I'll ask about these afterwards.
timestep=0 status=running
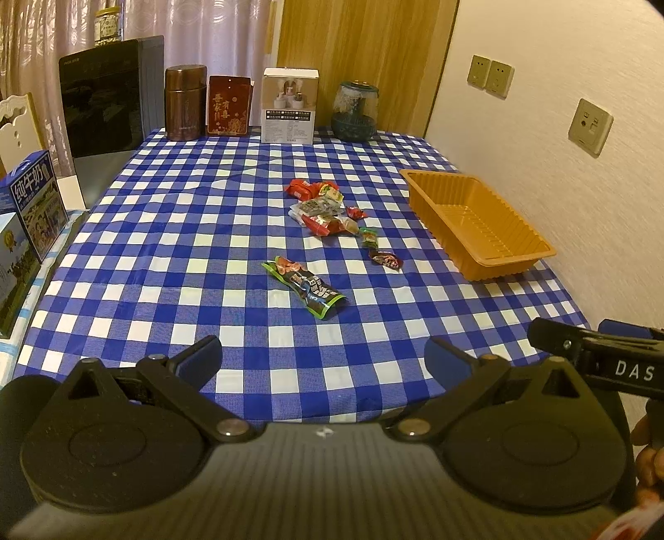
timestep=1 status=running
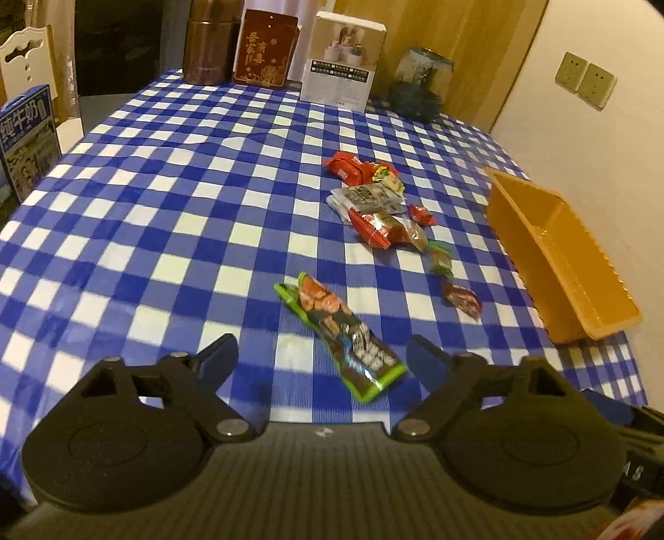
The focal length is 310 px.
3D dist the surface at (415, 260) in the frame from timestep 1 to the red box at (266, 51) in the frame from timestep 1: 50.3 centimeters
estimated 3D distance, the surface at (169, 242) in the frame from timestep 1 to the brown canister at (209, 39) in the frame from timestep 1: 47.0 centimeters
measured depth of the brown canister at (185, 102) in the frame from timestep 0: 64.1 centimeters
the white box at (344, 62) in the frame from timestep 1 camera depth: 49.5 centimeters
